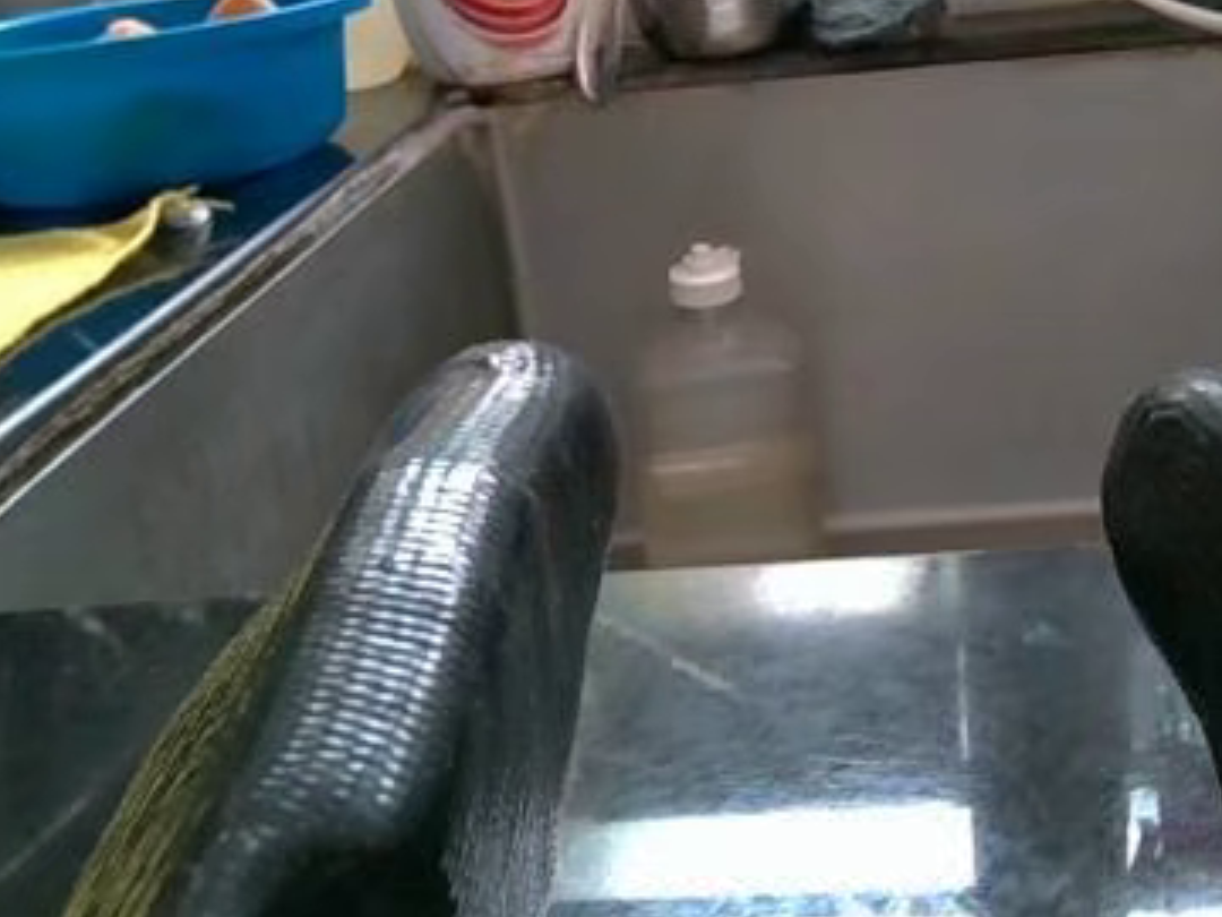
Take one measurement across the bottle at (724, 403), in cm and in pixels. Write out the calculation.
True size ~ 6.8 cm
Edge pixels: (639, 407), (805, 401)
Size in the image = sqrt((805 - 639)**2 + (407 - 401)**2) = 166 px
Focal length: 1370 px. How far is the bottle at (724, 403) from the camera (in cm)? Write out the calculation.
Depth = focal length * true size / size in the image = 1370 * 6.8 / 166 = 56.1 cm
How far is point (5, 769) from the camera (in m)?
0.161
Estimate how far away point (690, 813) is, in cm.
13.9
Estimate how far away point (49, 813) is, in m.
0.152
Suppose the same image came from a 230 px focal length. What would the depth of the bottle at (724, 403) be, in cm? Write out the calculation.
Depth = focal length * true size / size in the image = 230 * 6.8 / 166 = 9.4 cm
